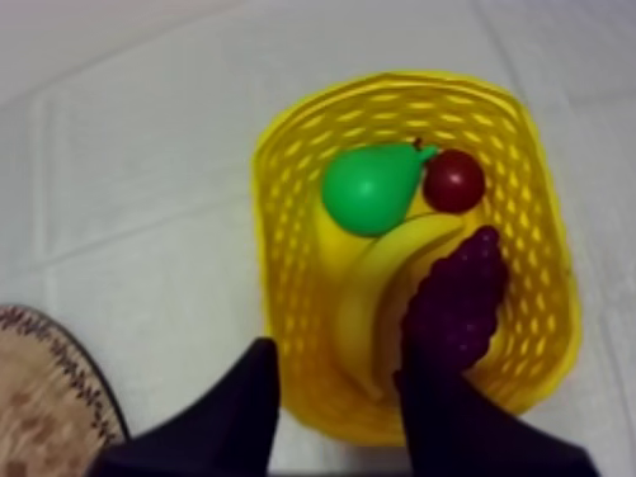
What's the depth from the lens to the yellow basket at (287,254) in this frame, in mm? I'd say 313mm.
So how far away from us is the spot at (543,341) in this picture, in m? 0.283m from the camera.
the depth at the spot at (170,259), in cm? It's roughly 40.0cm from the lens.
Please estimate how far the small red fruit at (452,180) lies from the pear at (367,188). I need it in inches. Straight line: 2.5in.
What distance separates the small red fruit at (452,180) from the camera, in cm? That's 33.9cm.
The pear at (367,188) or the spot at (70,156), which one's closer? Pretty sure it's the pear at (367,188).
